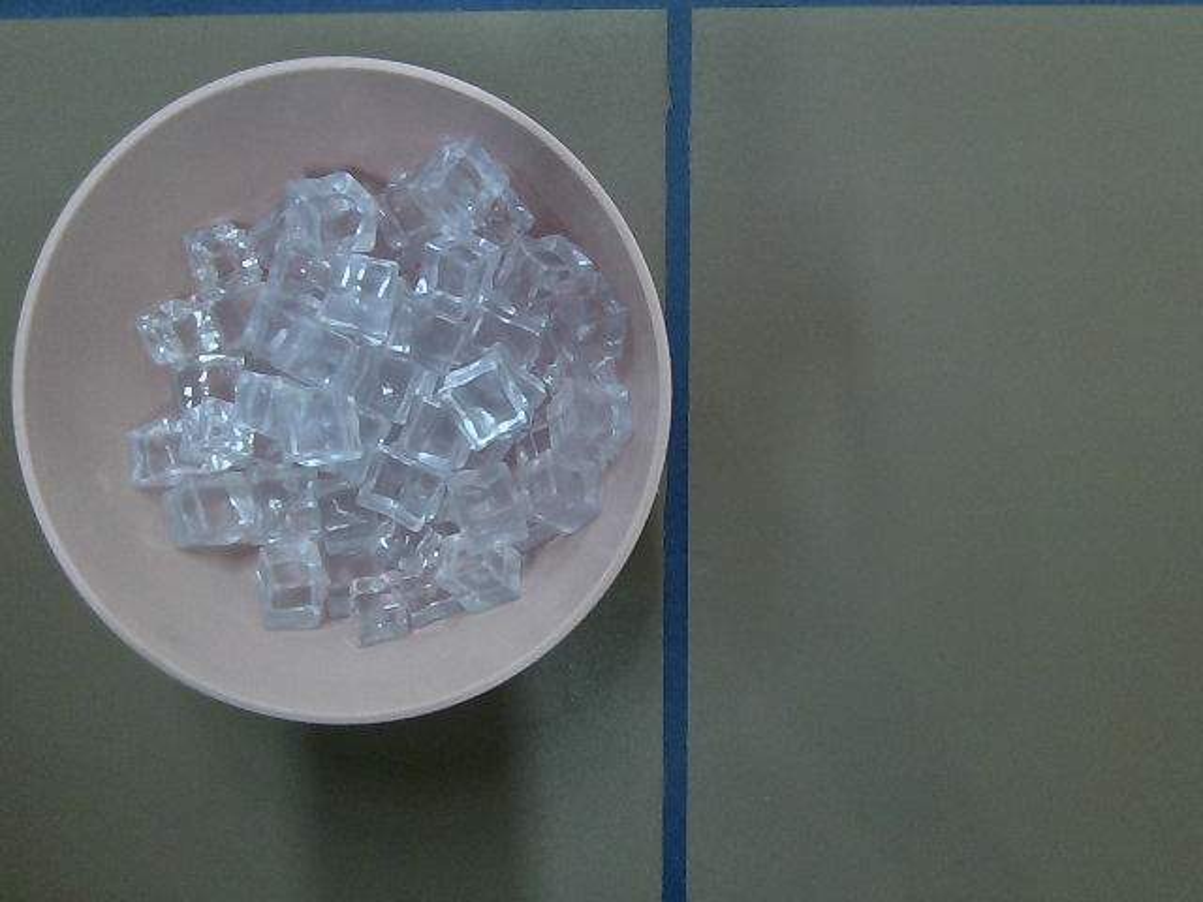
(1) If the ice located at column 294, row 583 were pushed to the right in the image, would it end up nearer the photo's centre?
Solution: yes
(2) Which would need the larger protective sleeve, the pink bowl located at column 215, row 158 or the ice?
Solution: the pink bowl
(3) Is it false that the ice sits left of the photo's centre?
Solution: no
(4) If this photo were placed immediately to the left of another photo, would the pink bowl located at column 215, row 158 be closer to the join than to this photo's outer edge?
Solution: no
